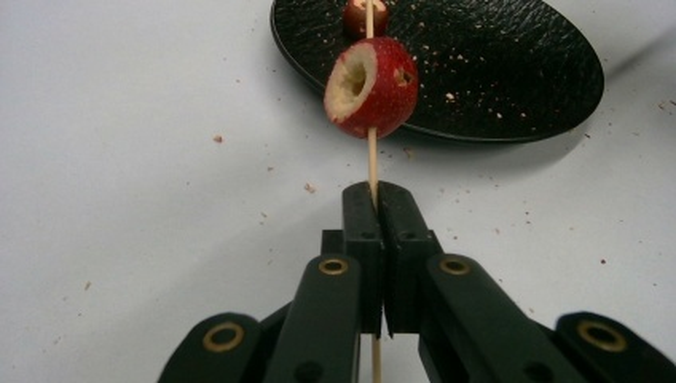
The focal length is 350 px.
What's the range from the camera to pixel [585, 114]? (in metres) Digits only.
0.182
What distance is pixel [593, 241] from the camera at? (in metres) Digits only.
0.161
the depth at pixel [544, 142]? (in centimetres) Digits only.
19.9
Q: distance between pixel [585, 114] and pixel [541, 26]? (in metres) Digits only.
0.102
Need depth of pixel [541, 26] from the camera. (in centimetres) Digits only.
24.6
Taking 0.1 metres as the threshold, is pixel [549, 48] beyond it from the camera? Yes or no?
Yes.
